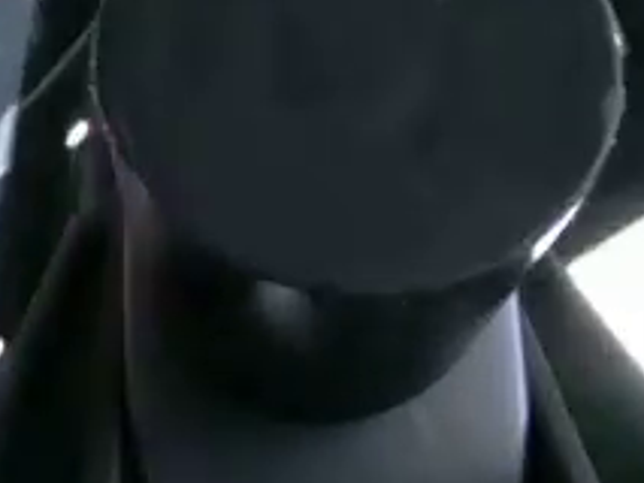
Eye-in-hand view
(1) Could you check if the point at (412, 421) is closer to the camera than 4 cm? Format: JSON
Solution: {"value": false}
(2) How far into the scene is the point at (349, 448), counting from the camera? (Unit: cm) Format: JSON
Solution: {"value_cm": 8.4}
(3) In three-dimensional space, how far apart are the point at (234, 439) and the point at (101, 357)? (Unit: cm) Format: JSON
Solution: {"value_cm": 1.9}
(4) Depth reading at the point at (391, 372)? (Unit: cm) Format: JSON
Solution: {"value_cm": 7.5}
